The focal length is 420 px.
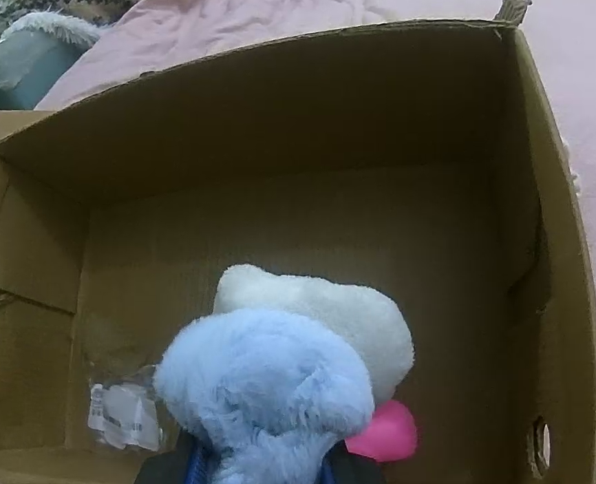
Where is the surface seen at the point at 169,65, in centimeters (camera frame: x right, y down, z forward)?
(-17.7, -26.3, 55.8)

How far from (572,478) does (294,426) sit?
0.288 feet

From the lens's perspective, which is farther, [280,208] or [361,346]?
[280,208]

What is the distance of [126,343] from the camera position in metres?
0.239

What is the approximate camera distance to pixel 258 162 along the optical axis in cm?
24.0

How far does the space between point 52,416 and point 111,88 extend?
0.670 feet

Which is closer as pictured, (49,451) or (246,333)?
(246,333)

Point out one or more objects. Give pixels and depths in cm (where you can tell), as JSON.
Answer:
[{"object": "open cardboard box", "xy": [561, 277], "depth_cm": 11.8}, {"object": "clear plastic packet", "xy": [122, 410]}]

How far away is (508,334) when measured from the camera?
0.184 meters

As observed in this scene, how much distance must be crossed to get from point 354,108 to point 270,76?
0.139 ft

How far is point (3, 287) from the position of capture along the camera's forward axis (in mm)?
206

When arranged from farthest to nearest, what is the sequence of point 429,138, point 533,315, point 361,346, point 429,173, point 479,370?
point 429,173 → point 429,138 → point 479,370 → point 533,315 → point 361,346

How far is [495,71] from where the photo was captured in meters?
0.154

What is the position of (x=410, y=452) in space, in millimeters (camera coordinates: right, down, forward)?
(48, 84, 154)

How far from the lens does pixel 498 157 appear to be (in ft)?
0.629

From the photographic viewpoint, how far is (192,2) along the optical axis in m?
0.793

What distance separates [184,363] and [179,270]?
0.155 m

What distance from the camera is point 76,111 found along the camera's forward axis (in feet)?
0.615
